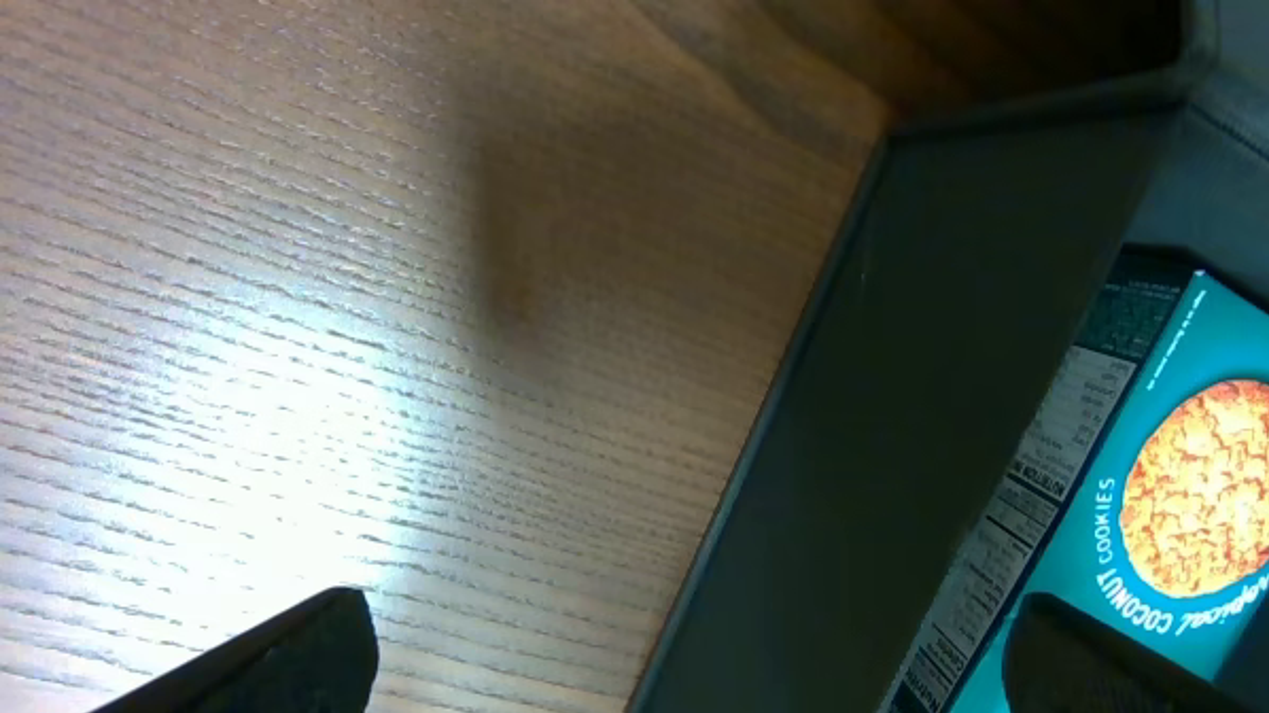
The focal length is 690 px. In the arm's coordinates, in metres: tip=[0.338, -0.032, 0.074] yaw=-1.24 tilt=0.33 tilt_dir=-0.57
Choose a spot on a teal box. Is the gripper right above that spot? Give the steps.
Teal box: at (1223, 342)
Where the gripper would land: (593, 430)
Gap right in the image ≈ 0.141 m
Gap up in the image ≈ 0.028 m
Image right, in the arm's axes = (cos(yaw), sin(yaw)) = (cos(-1.24), sin(-1.24)) = (0.325, -0.946)
Image up, in the arm's axes = (-sin(yaw), cos(yaw)) = (0.946, 0.325)
Move = gap right · image right + gap up · image up = 0.141 · (0.325, -0.946) + 0.028 · (0.946, 0.325) = (0.072, -0.124) m
Target = tip + move = (0.338, -0.032) + (0.072, -0.124) = (0.410, -0.156) m
Distance to move = √(0.072² + (-0.124)²) = 0.143 m
Lined up (within 0.02 m)? 0.143 ≥ 0.02, so no
